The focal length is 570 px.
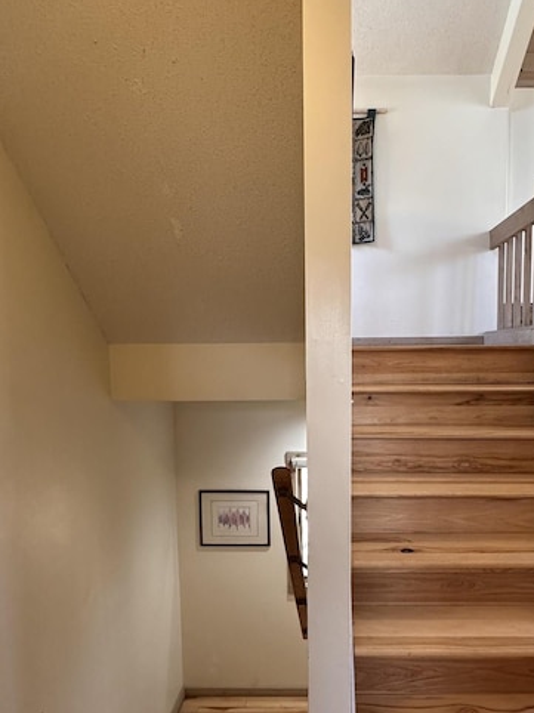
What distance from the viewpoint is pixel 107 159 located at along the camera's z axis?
82.2 inches

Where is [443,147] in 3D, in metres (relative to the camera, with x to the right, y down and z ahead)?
(1.25, -1.46, 4.03)

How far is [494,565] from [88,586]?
70.9 inches

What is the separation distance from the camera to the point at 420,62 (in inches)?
157

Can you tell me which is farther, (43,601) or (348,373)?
(43,601)

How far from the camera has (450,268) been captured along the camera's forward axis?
4.05 m

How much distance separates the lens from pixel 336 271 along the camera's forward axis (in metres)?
1.35

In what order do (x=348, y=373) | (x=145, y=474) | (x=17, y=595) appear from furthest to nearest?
(x=145, y=474) → (x=17, y=595) → (x=348, y=373)

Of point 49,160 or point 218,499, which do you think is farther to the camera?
point 218,499

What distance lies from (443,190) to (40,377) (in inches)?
120

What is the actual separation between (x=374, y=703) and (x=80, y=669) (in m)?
1.48

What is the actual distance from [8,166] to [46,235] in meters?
0.30

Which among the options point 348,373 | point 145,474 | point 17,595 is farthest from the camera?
point 145,474

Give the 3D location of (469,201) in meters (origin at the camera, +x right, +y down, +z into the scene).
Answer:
(1.45, -1.08, 4.01)

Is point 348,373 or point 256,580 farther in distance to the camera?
point 256,580

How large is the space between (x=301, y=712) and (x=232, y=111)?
3.75m

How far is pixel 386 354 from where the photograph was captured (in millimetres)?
2901

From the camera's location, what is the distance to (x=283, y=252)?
235cm

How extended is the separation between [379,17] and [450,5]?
0.45 meters

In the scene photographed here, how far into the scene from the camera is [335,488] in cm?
135

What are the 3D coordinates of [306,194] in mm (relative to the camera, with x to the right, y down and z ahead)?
(99, -373, 1359)

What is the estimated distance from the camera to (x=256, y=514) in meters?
4.01

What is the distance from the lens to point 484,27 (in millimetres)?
3736
